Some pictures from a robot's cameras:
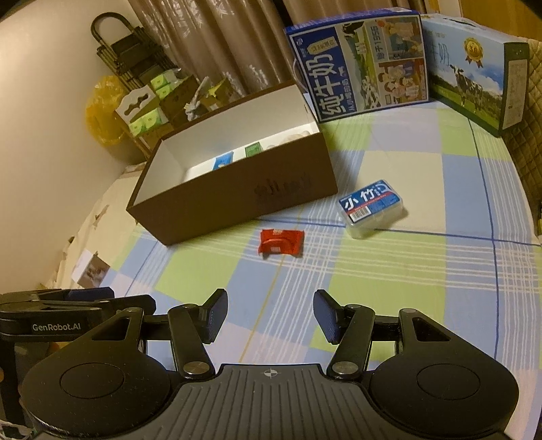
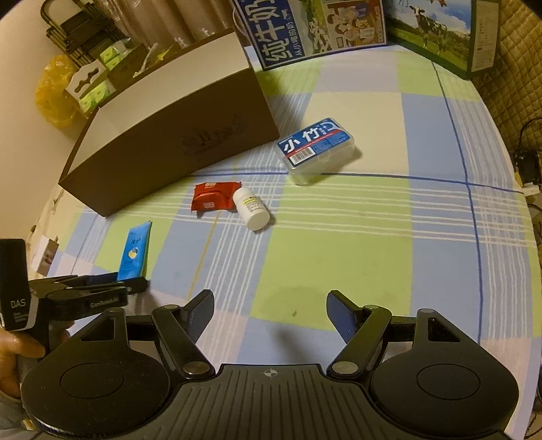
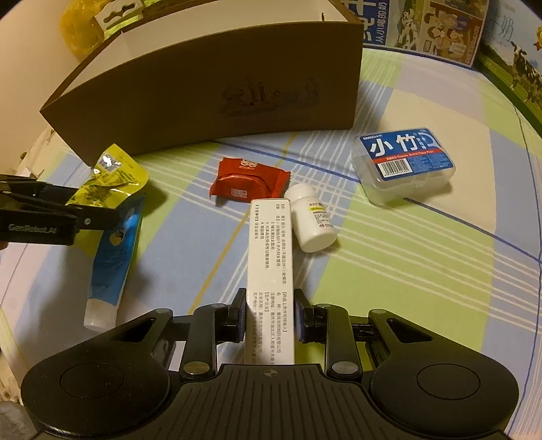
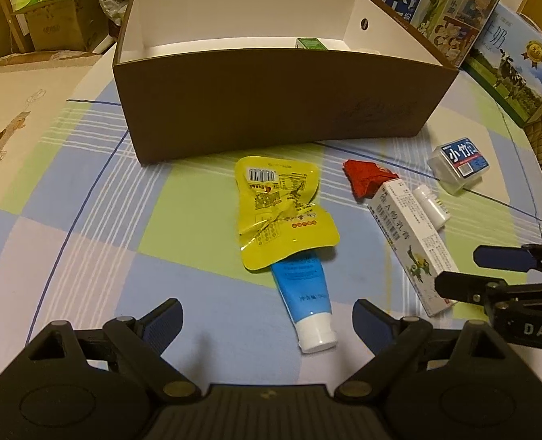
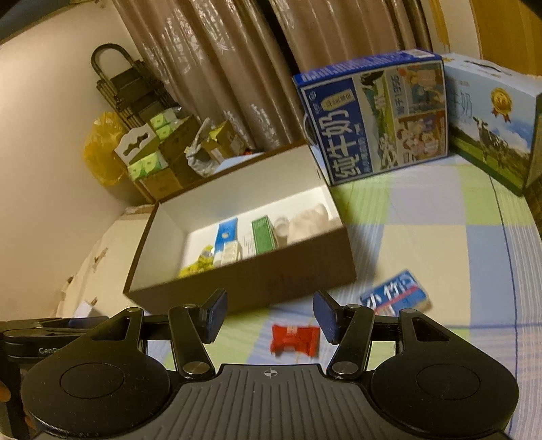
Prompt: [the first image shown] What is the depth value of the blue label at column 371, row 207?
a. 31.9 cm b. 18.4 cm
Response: a.

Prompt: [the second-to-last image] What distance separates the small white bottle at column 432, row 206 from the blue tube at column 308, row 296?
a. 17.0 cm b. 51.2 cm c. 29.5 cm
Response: a.

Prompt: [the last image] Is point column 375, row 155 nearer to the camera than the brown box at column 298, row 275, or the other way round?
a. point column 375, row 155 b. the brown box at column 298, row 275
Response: b.

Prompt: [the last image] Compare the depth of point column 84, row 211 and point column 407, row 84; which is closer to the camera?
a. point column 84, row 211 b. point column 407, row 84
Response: b.

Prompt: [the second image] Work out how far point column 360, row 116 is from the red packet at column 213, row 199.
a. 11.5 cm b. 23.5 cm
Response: b.

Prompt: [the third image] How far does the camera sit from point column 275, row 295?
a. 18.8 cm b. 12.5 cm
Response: b.

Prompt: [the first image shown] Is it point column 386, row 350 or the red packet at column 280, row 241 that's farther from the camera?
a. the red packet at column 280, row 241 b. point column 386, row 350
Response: a.

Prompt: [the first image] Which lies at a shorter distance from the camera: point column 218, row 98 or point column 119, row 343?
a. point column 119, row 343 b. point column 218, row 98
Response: a.

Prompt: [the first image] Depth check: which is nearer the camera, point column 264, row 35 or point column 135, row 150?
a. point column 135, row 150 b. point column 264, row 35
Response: b.

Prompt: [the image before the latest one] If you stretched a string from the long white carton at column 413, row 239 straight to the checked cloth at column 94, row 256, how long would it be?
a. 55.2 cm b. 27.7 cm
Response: b.

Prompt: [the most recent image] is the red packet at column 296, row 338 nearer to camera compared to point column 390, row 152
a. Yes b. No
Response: a.

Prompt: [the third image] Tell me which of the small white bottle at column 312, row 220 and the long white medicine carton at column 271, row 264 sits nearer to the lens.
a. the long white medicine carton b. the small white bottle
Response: a.

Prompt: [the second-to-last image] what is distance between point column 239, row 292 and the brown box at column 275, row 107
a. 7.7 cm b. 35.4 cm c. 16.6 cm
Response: c.

